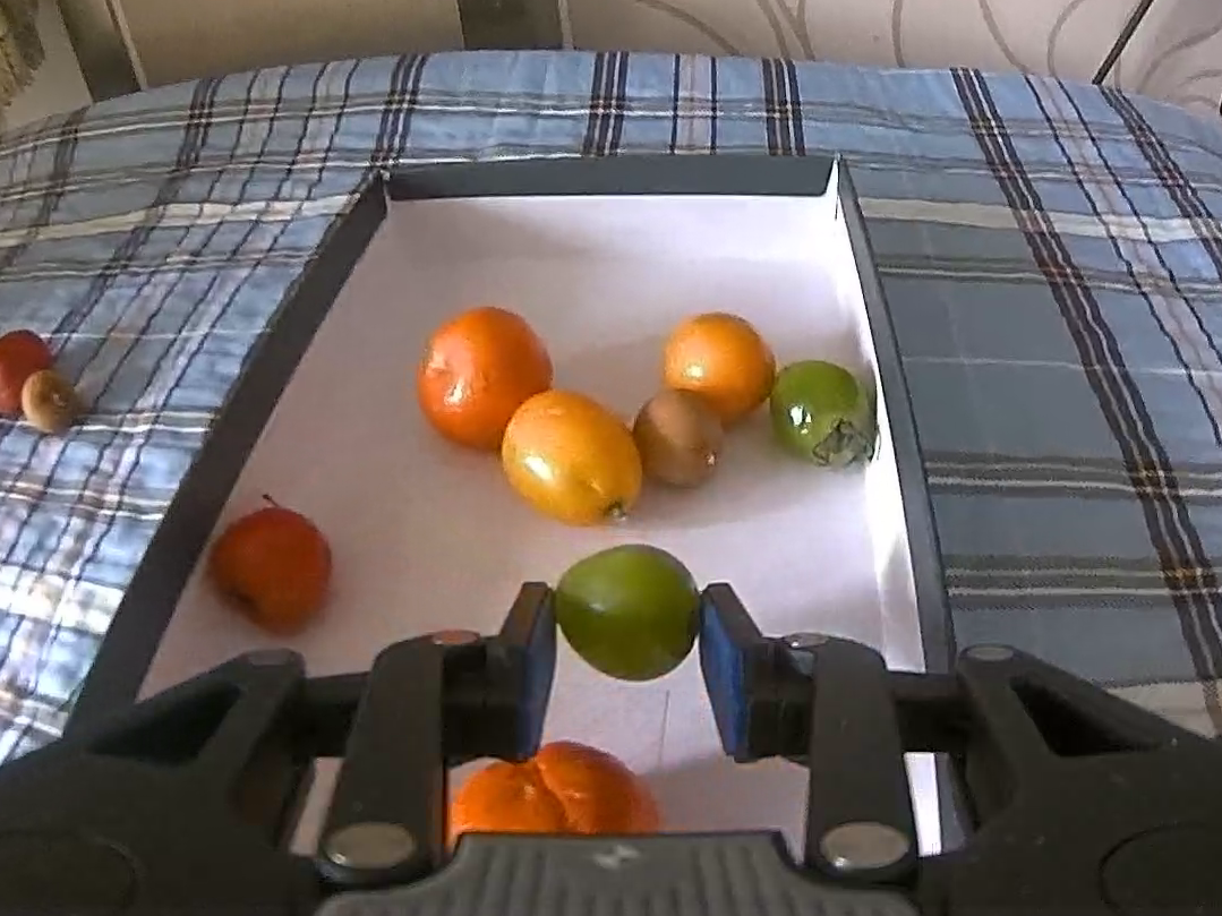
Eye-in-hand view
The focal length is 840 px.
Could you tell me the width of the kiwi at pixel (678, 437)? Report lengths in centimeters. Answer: about 2.4 cm
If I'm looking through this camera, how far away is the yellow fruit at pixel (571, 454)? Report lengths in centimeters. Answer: about 20.2 cm
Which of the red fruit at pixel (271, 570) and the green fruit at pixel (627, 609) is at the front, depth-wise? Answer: the green fruit
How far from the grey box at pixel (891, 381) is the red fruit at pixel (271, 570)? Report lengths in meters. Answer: about 0.161 m
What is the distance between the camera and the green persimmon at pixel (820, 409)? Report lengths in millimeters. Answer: about 215 mm
